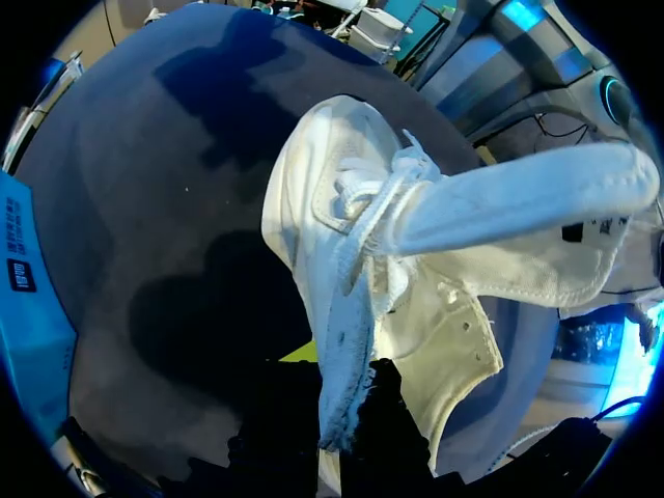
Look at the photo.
Q: Please compute the straight-line distance between pixel (203, 182) and pixel (501, 150). I need it in millimetres.
A: About 2433 millimeters.
Q: Is it pixel (473, 154) or pixel (202, 102) that's closer to the camera?
A: Pixel (202, 102).
Q: Looking at this photo, what's the depth of pixel (451, 85)? I need it in millimetres.
A: About 426 millimeters.
Q: How far does pixel (209, 303) lie from the point of view of this shot? I need it in millimetres.
A: About 179 millimeters.
Q: What's the distance between pixel (202, 102) and pixel (451, 85)? I need it in millimetres.
A: About 643 millimeters.
Q: Say which is more distant from the camera: pixel (203, 182) or pixel (501, 150).
A: Pixel (501, 150).
Q: quick q: pixel (159, 363) under 75 millimeters from the cam? True or false?
A: False.
